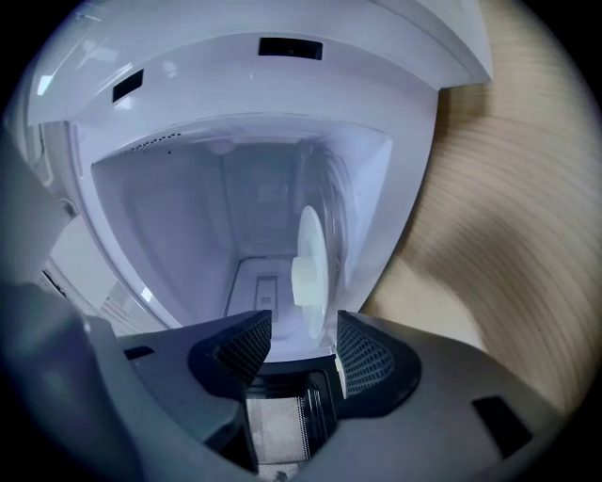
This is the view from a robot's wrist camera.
Query: How far back from the lens is pixel <228, 244>?
Result: Around 0.304m.
Query: Need depth of pixel <276, 196> from the camera.
Result: Around 0.300m.
Query: What depth would a depth sensor at the camera report for pixel <407, 209>?
Result: Around 0.073m.
Query: Need the farther of pixel <345, 342> and pixel <283, 180> from the camera.
Result: Pixel <283, 180>.
Query: What distance separates pixel <373, 186> from the camera?
Result: Around 0.071m.
